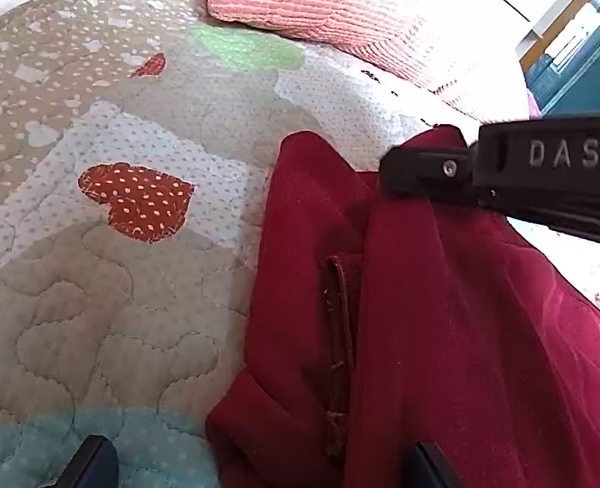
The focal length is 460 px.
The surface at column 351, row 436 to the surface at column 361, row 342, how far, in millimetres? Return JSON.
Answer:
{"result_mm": 29}
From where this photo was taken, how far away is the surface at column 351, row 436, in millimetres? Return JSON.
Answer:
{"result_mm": 113}
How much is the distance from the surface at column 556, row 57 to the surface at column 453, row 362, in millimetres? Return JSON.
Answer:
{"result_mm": 3209}
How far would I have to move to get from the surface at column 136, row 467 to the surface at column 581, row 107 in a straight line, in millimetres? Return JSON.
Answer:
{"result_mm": 3501}
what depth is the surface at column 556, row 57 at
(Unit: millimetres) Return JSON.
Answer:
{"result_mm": 2548}
